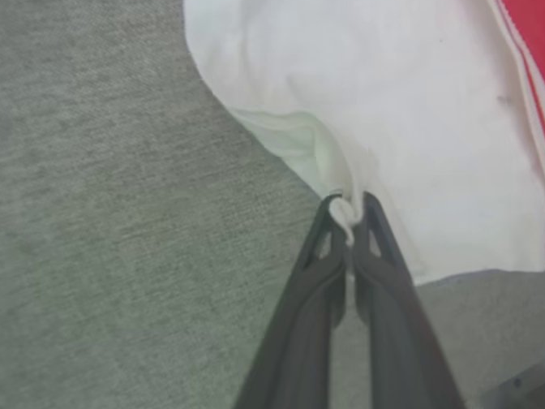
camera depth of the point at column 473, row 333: 5.6 inches
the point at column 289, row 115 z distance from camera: 4.6 inches
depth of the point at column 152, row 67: 4.7 inches
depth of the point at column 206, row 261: 5.0 inches
